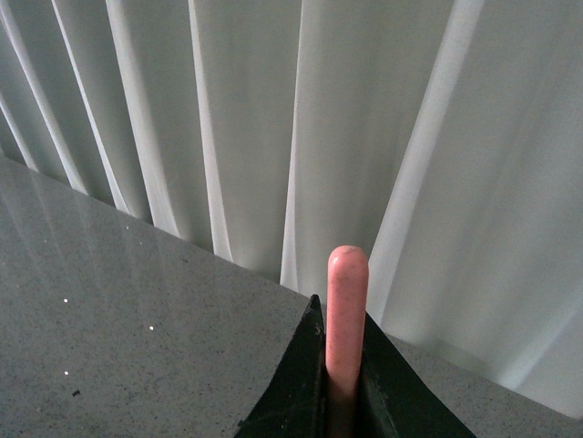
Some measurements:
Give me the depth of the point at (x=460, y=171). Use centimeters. 33.9cm
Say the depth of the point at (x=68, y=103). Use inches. 25.6in
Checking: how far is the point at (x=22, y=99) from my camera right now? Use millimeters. 715mm
